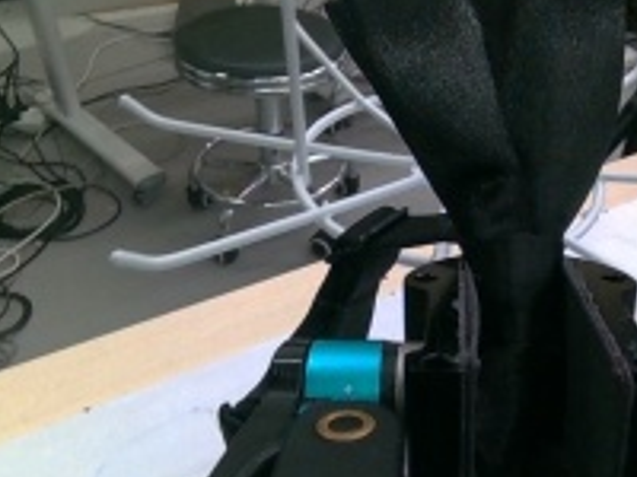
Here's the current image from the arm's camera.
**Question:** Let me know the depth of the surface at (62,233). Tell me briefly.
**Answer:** It's 1.60 metres away.

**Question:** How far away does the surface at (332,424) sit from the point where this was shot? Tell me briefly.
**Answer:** About 0.07 metres from the camera.

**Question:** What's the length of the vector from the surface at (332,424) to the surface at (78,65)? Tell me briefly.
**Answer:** Around 2.31 metres, point to point.

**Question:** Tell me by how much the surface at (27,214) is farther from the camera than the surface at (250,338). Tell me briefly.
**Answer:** 1.16 metres behind.

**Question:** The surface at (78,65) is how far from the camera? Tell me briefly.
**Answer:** The depth is 2.21 metres.

